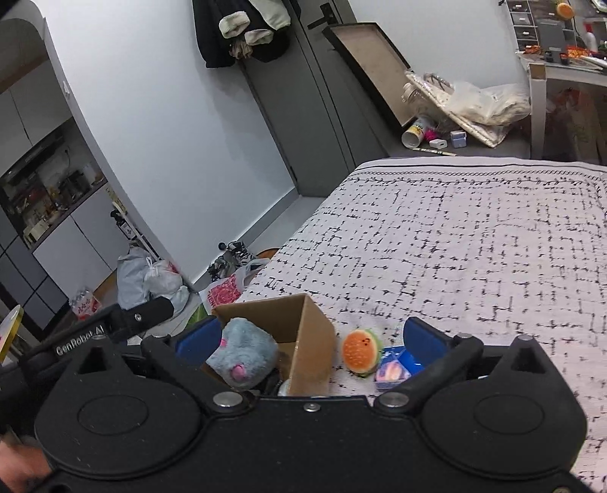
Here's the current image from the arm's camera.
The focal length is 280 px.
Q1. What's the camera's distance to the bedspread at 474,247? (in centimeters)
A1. 38.6

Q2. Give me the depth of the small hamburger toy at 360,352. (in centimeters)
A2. 32.1

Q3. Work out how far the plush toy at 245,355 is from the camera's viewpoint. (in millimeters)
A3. 288

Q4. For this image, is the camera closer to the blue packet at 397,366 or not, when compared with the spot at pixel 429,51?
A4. Yes

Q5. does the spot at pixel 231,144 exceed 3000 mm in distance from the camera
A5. No

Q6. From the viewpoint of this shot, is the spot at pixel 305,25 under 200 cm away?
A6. Yes

